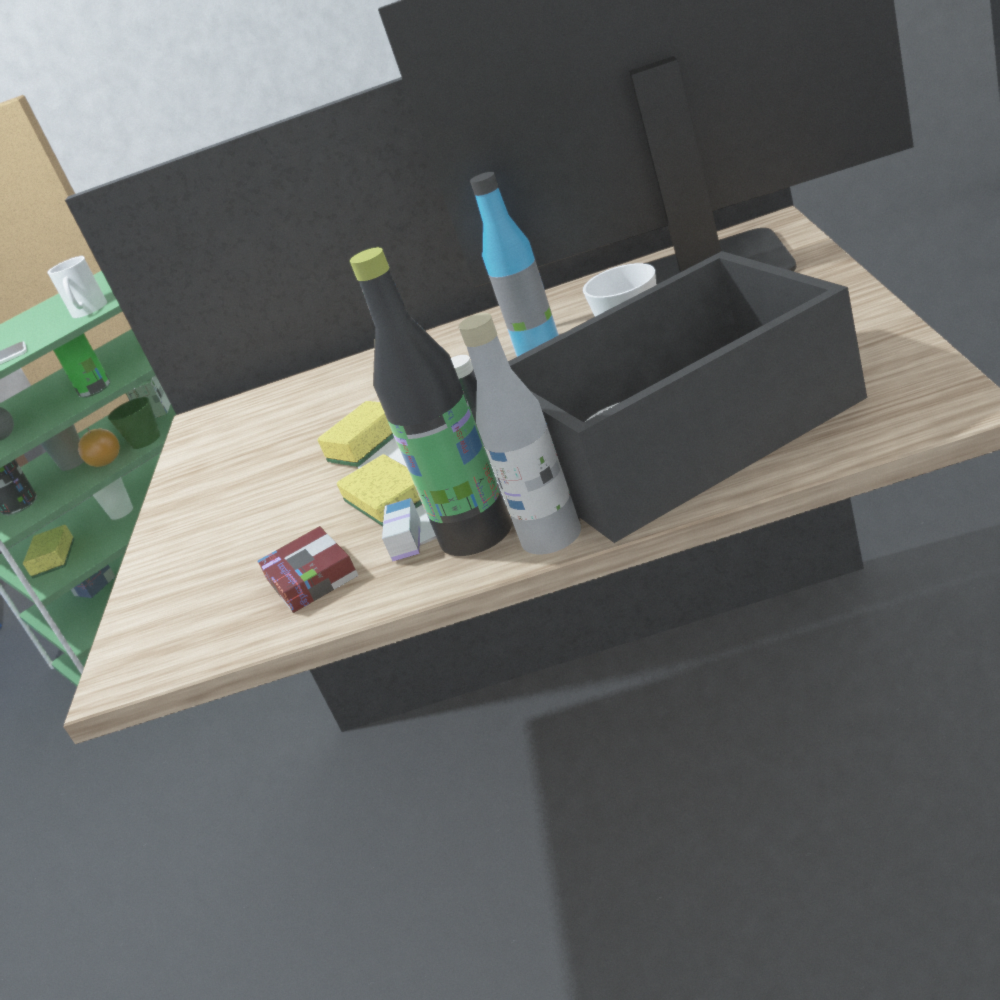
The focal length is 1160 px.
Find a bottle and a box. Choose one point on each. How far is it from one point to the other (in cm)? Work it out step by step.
Bottle: pixel (431, 420), depth ≈ 105.2 cm
Box: pixel (307, 568), depth ≈ 115.7 cm
Difference in the image plane ≈ 19.1 cm
Depth difference = 115.7 - 105.2 = 10.5 cm
Straight-line distance = √(difference in the image plane² + depth difference²) = √(19.1² + 10.5²) = 21.8 cm
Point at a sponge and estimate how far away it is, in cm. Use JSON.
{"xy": [378, 487], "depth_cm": 124.8}
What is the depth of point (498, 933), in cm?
160.2
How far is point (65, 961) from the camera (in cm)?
181.8
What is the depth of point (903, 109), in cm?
141.9
